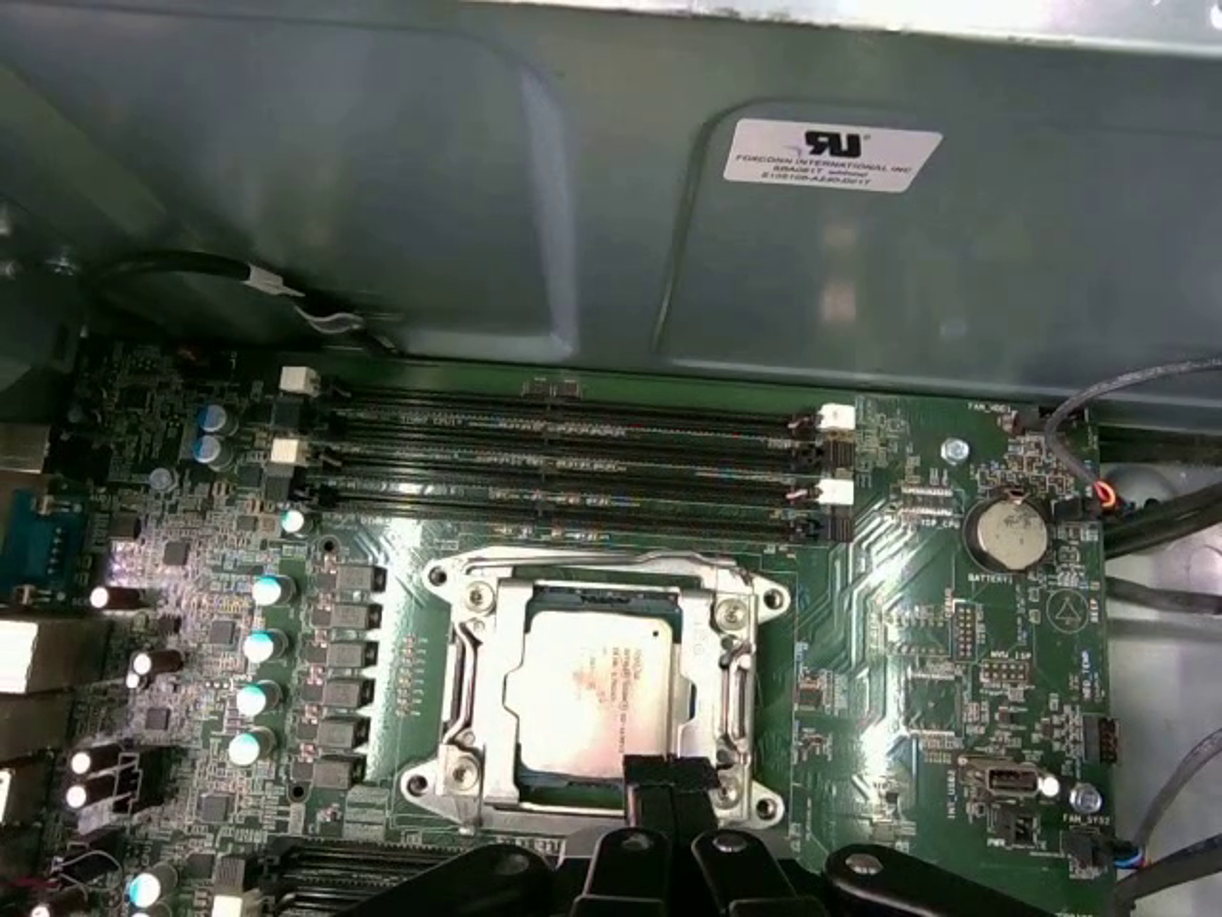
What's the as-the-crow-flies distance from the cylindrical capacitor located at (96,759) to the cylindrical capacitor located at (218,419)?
~9.4 cm.
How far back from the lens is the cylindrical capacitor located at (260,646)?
~20.0 cm.
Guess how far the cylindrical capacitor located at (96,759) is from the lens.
~19.3 cm.
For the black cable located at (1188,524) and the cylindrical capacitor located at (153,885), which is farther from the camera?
The black cable.
